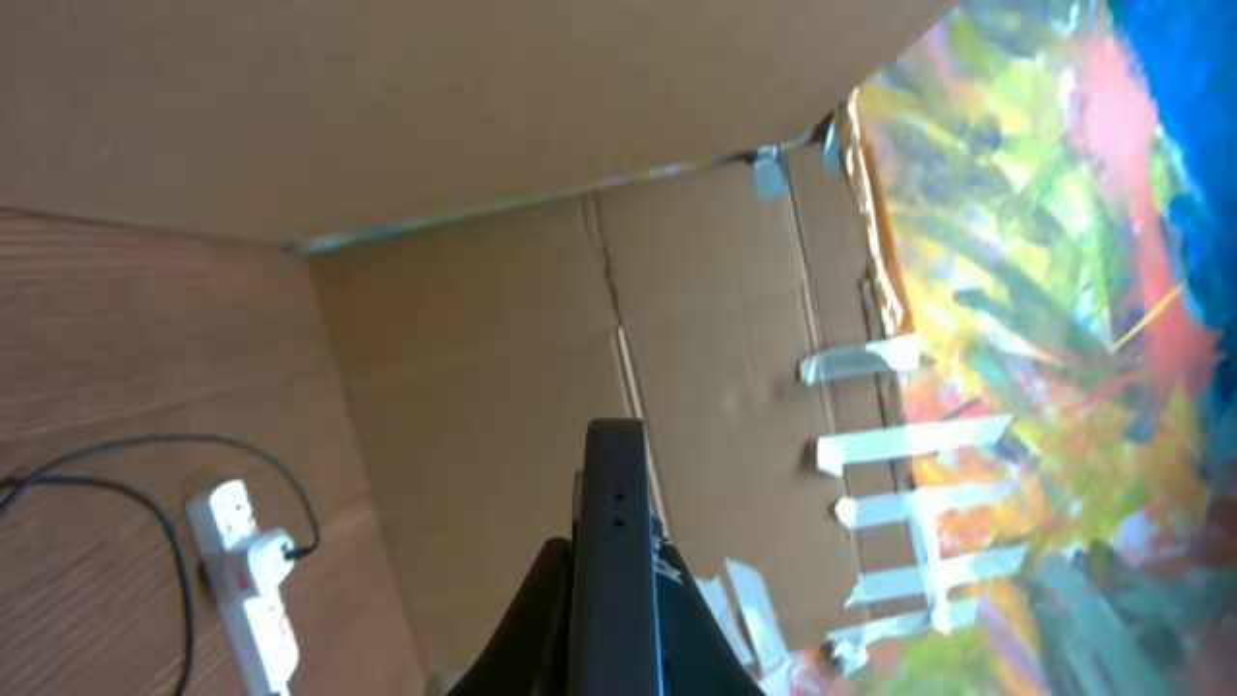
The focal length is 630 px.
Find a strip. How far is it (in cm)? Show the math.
Position in the image: (920, 437)
Opposite edges: (818, 457), (1004, 431)
Apparent size = √((1004 − 818)² + (457 − 431)²) = 188 px
True size ≈ 30.8 cm
Distance = focal length × true size / apparent size = 630 × 30.8 / 188 = 103.2 cm
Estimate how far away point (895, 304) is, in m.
0.970
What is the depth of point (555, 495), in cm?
98.8
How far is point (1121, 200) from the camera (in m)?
0.987
